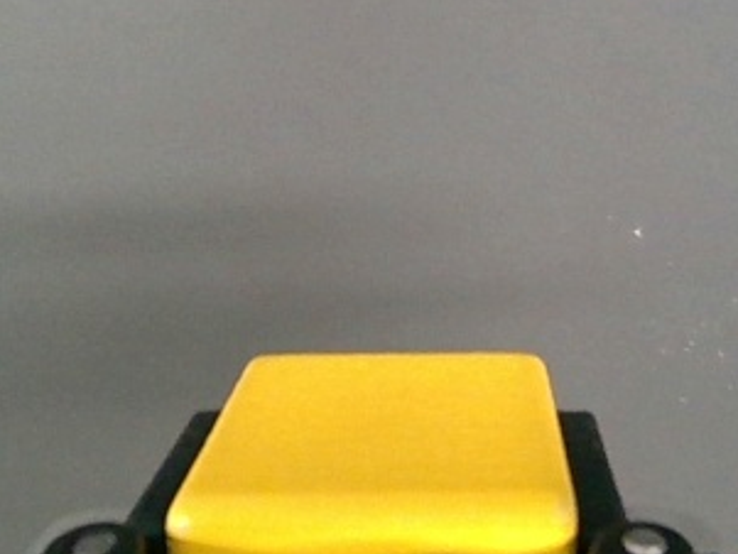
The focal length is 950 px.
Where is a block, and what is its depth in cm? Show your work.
Location: (376, 528)
Endpoints: (167, 538), (577, 538)
Size in the image = 577 - 167 = 410 px
Actual size ≈ 4.9 cm
Distance from the camera = focal length × actual size / size in the image = 950 × 4.9 / 410 = 11.4 cm
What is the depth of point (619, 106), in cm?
49.5
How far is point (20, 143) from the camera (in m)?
0.503
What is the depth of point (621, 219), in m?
0.508
